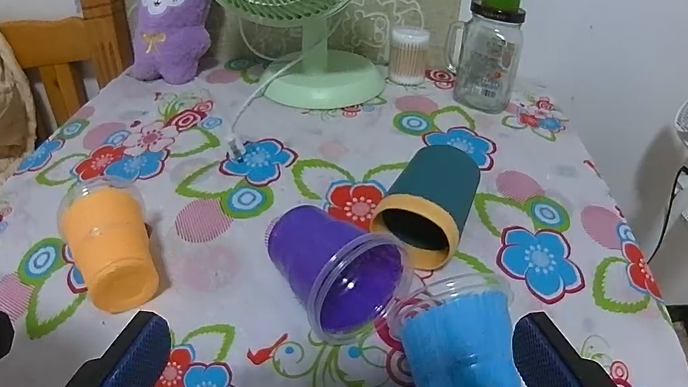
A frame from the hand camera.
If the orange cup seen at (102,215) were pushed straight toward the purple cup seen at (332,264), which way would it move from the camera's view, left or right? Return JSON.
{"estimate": "right"}
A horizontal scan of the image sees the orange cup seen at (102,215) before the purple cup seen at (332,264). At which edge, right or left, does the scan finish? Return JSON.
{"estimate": "right"}
